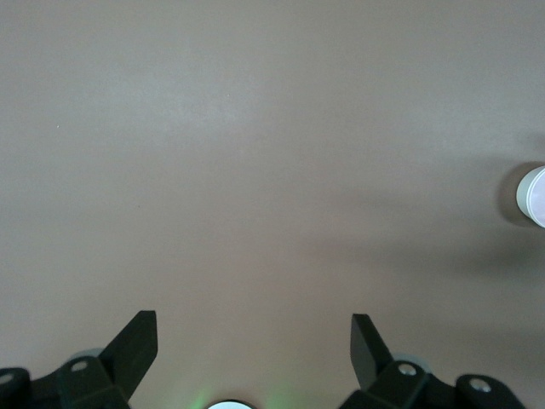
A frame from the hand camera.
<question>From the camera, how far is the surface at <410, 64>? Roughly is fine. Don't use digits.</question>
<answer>fifty-seven centimetres</answer>
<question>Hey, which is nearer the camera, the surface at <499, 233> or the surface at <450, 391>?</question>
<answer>the surface at <450, 391></answer>
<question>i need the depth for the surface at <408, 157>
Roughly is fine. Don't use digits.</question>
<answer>sixty centimetres</answer>
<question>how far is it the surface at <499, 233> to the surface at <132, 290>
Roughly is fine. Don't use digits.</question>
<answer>seventy-two centimetres</answer>
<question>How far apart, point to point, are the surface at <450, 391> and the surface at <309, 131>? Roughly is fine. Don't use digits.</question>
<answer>fifty-three centimetres</answer>
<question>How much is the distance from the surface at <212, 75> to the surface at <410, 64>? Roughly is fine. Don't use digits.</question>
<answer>thirty-five centimetres</answer>
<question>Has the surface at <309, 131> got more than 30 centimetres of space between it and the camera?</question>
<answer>yes</answer>
